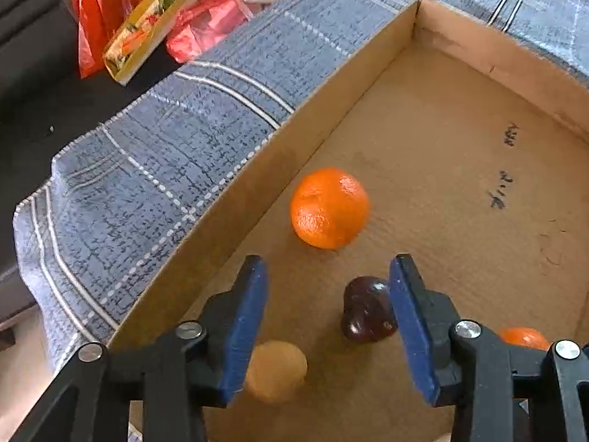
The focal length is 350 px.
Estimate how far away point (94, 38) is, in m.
0.658
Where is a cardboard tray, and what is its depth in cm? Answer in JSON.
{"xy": [496, 172], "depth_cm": 19.5}
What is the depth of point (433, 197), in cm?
18.5
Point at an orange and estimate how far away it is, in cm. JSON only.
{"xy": [330, 205], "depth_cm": 14.9}
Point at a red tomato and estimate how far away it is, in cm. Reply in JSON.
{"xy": [524, 337], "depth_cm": 12.6}
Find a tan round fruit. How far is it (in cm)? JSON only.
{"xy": [277, 370], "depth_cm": 12.0}
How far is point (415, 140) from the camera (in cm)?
20.3
